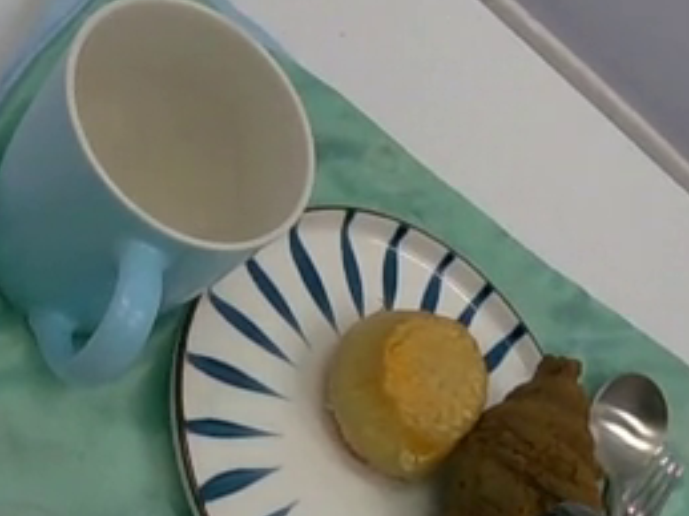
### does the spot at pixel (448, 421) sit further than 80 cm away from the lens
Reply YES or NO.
NO

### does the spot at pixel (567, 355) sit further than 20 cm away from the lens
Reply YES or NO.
YES

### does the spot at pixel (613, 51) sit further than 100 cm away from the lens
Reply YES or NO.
NO

